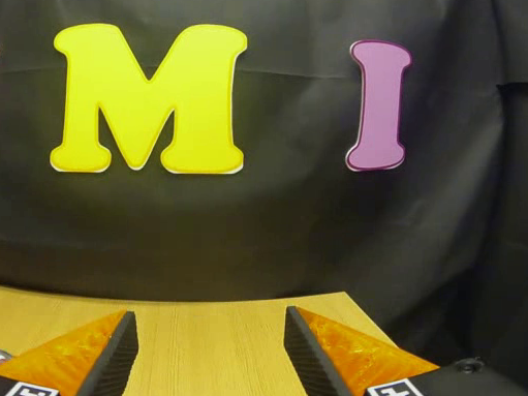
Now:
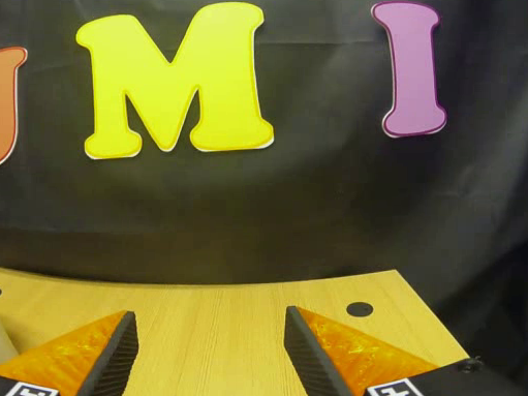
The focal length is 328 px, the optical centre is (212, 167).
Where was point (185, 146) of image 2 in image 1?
[155, 166]
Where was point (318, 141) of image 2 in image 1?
[285, 170]
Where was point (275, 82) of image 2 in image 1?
[250, 109]
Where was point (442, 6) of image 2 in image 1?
[416, 48]
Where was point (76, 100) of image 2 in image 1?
[47, 108]
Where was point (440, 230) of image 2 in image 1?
[389, 255]
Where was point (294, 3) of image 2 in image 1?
[278, 32]
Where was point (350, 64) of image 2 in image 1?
[323, 98]
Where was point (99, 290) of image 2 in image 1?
[53, 302]
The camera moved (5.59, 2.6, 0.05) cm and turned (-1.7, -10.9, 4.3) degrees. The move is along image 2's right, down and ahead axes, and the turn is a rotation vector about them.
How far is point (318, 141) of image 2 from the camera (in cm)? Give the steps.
Same point in image 1: (285, 170)
Lens distortion: too large to triangulate
Depth by eye ~ 58.5 cm
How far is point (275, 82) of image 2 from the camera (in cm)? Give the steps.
Same point in image 1: (250, 109)
Lens distortion: too large to triangulate
Depth by eye ~ 56.9 cm
